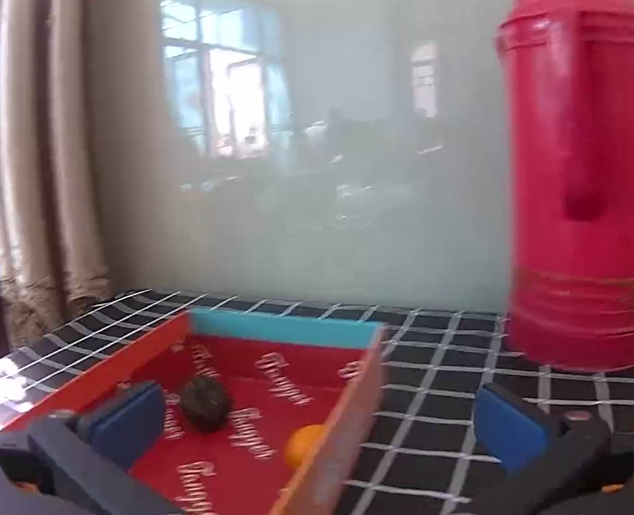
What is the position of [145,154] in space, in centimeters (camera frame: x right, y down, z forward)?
(-24.8, -15.0, 67.3)

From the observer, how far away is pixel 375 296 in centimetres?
57.0

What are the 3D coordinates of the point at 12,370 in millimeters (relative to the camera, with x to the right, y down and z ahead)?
(-311, 113, 422)

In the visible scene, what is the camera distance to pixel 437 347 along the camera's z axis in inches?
16.83

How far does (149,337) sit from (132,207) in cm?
40.7

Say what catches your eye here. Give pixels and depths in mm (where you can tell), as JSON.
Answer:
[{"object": "small orange citrus", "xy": [305, 444]}, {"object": "dark wrinkled round fruit", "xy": [206, 401], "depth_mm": 320}, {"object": "black white-gridded tablecloth", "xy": [465, 457], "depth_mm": 272}, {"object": "teal end wall", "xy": [281, 328], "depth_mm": 375}]

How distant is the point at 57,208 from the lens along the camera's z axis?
0.632 m

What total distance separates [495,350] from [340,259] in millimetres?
228

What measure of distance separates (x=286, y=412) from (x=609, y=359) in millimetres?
259

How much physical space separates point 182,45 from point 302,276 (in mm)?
356

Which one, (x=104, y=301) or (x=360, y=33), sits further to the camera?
(x=104, y=301)

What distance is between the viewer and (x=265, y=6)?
0.552 metres

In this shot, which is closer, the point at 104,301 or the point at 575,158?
the point at 575,158

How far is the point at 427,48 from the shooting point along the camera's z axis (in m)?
0.486

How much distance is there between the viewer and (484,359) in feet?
1.303

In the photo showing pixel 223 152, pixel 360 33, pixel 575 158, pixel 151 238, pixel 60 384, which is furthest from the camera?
pixel 151 238

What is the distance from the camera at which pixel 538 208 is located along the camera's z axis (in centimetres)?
35.7

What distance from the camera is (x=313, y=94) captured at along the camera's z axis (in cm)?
55.2
